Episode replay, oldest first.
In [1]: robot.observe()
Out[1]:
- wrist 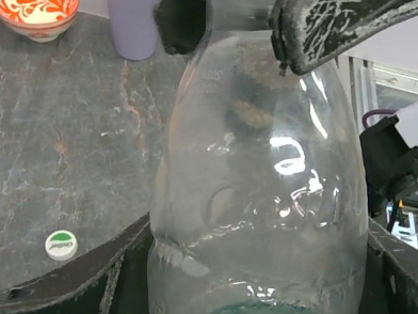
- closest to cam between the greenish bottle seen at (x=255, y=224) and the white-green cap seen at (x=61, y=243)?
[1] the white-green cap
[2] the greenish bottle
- 2
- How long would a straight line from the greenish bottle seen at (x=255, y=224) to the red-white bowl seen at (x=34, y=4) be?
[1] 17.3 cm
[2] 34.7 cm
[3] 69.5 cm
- 3
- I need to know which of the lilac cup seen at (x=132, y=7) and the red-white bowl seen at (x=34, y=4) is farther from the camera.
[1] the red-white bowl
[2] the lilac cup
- 1
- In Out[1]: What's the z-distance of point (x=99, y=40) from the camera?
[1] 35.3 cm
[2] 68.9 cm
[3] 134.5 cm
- 2
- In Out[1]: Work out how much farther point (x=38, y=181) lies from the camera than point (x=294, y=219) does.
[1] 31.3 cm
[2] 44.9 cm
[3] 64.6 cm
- 2
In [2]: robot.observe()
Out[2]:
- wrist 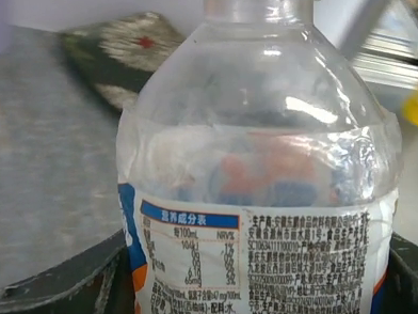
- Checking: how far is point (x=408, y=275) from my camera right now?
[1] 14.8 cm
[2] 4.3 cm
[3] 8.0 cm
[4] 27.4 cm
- 3
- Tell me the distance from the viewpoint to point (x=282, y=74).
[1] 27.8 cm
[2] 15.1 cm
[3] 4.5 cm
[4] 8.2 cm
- 4
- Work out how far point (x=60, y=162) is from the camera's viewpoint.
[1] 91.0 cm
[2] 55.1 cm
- 2
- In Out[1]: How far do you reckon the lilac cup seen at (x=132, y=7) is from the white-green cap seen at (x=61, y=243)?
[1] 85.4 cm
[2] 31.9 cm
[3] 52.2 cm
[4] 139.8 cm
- 2
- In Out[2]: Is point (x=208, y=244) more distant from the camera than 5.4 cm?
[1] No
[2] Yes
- 2
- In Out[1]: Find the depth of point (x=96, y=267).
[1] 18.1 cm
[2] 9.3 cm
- 2
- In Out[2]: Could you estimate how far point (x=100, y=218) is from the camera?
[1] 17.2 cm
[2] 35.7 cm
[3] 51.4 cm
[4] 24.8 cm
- 3
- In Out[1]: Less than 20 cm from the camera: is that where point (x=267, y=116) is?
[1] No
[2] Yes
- 2
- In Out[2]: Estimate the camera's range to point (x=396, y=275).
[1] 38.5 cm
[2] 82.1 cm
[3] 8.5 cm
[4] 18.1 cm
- 3
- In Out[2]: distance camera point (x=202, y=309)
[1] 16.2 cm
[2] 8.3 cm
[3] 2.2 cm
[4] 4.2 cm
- 2
